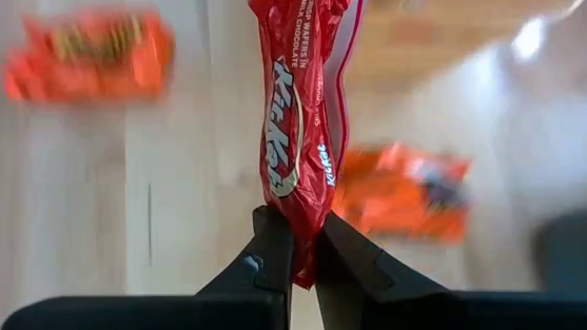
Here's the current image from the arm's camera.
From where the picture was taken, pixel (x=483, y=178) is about 21 cm away.
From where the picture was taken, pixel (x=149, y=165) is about 17 cm away.
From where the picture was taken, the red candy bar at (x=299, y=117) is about 9 cm away.
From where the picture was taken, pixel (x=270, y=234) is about 8 cm away.
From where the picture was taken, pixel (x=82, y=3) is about 18 cm away.
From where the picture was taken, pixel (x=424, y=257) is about 19 cm away.
